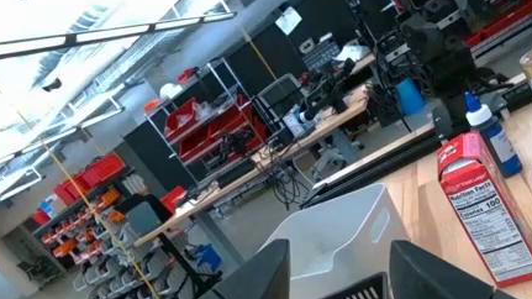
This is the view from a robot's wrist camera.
To grasp the red box located at (470, 179), what opening width is needed? Answer in meters. Just the number.
=> 0.044
Next: overall length of the red box located at (470, 179). Answer in meters. Just the number.
=> 0.134
What's the depth to the red box located at (470, 179)? Answer in meters. Just the number.
=> 0.317
